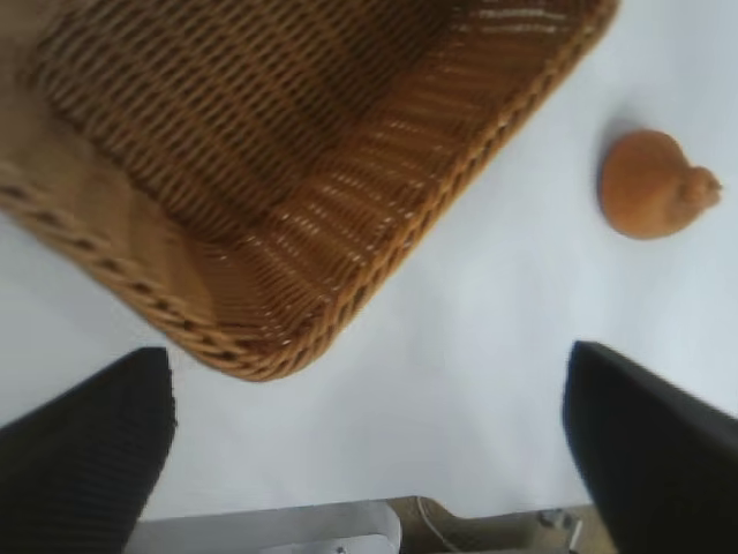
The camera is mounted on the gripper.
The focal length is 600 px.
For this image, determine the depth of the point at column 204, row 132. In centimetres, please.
Around 28.9 centimetres
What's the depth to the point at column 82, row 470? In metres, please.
Around 0.081 metres
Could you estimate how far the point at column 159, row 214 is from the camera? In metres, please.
Around 0.279 metres
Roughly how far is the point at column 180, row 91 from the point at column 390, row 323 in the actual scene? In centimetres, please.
Around 19.6 centimetres
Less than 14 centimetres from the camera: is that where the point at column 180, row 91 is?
No
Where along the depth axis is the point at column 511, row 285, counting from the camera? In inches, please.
Around 17.6 inches
